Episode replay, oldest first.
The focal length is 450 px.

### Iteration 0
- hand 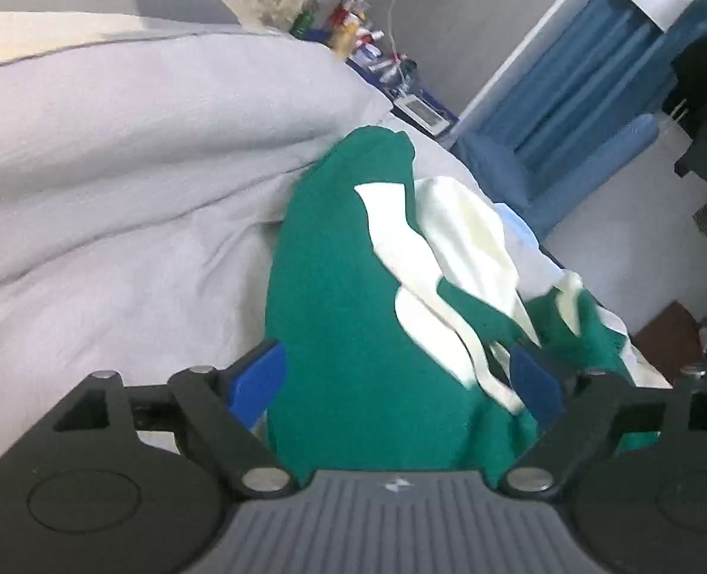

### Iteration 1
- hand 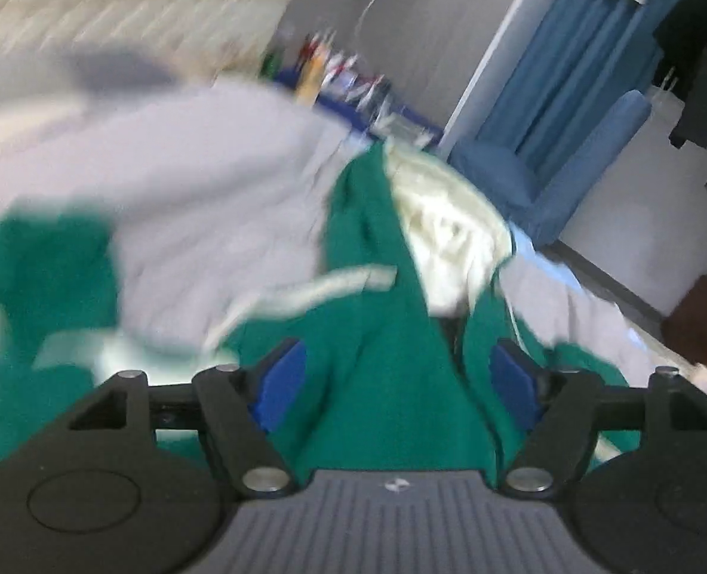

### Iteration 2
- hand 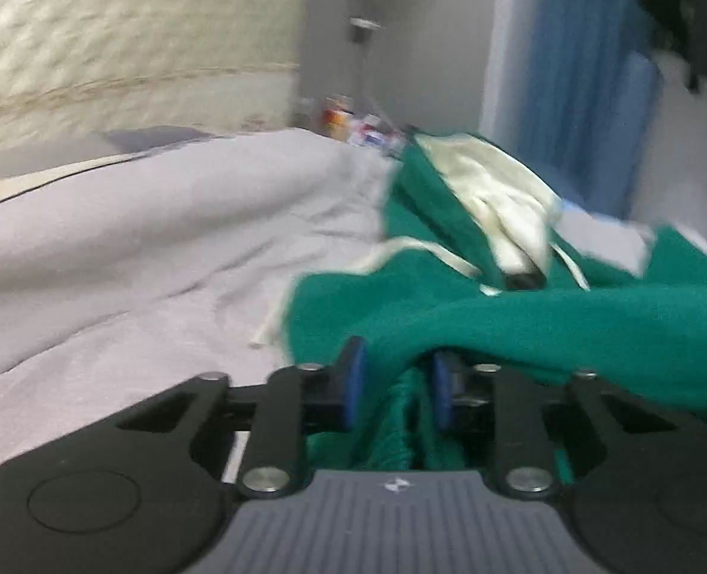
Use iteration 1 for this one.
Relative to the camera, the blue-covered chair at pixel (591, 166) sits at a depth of 1323mm.

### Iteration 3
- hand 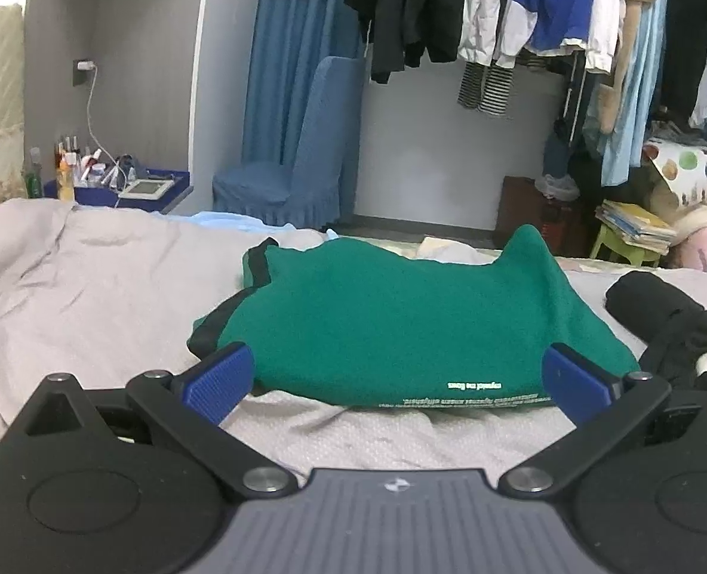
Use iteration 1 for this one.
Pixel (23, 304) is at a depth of 241mm.
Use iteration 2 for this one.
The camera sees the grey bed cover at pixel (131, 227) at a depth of 369mm.
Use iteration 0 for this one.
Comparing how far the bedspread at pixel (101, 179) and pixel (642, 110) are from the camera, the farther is pixel (642, 110).
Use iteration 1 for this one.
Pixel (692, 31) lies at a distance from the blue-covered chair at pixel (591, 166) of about 737mm.
